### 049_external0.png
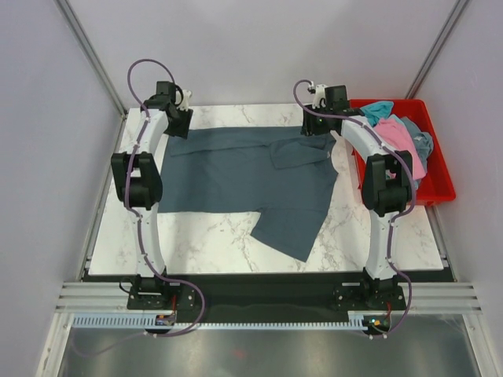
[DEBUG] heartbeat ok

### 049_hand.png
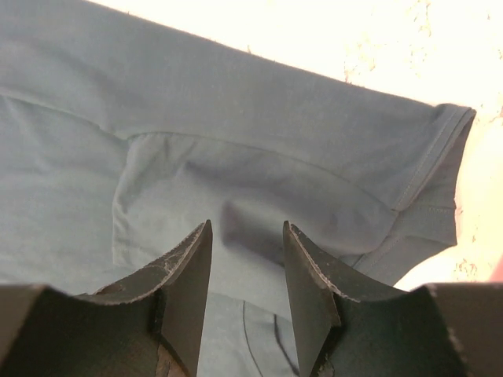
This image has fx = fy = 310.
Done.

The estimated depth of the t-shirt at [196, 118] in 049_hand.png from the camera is 10 inches.
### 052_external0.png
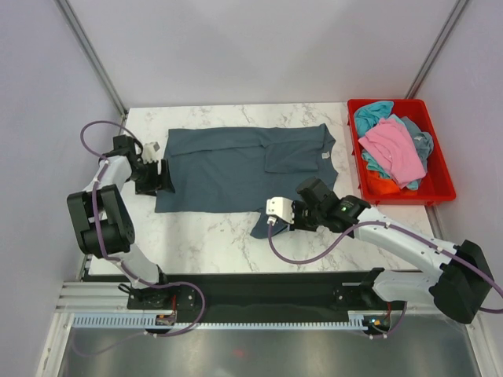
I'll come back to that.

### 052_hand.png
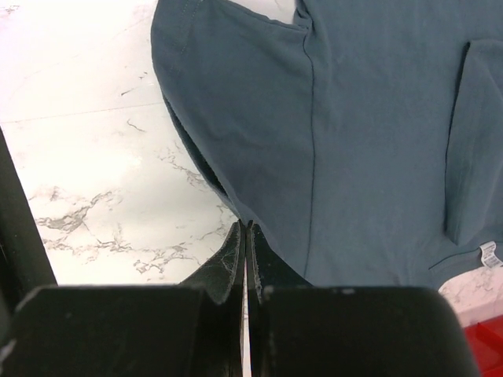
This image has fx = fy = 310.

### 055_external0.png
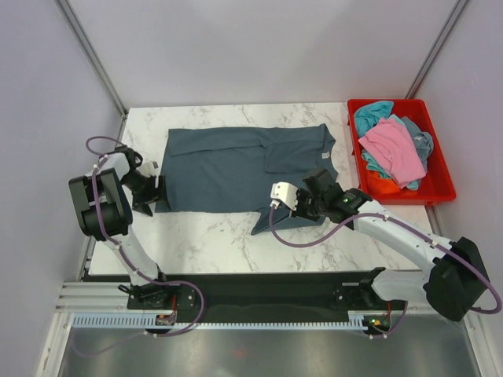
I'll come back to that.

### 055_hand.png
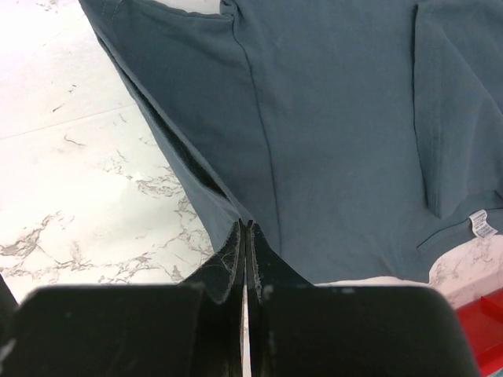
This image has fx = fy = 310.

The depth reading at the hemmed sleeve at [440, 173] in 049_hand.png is 9 inches.
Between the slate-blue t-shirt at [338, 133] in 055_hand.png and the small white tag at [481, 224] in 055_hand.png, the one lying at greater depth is the small white tag.
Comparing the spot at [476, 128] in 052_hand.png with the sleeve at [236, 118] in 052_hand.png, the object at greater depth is the spot at [476, 128] in 052_hand.png.
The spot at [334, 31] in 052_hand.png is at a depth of 9 inches.
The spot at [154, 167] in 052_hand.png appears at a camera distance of 9 inches.
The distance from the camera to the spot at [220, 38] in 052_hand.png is 8 inches.
